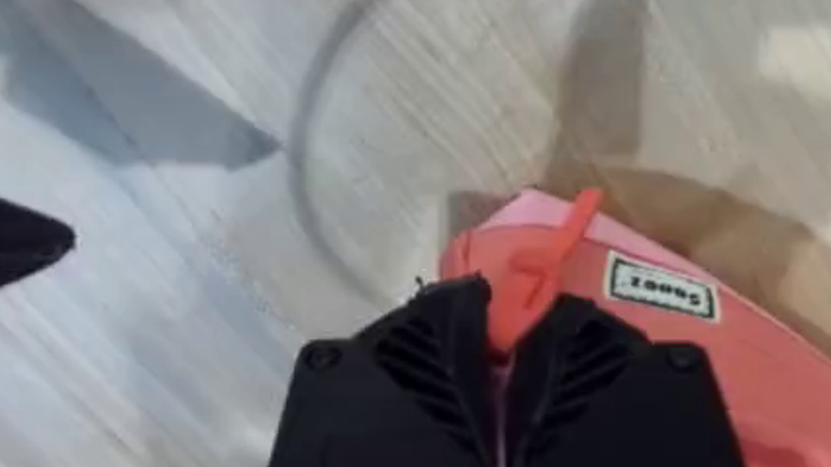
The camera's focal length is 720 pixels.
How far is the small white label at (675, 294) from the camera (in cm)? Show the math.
True size ≈ 3.6 cm
Edges: (606, 272), (718, 309)
Size in the image = √((718 - 606)² + (309 - 272)²) = 118 px
Depth = focal length × true size / size in the image = 720 × 3.6 / 118 = 22.0 cm
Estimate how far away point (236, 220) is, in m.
0.28
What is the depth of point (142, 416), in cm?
32.2
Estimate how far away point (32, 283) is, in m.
0.30
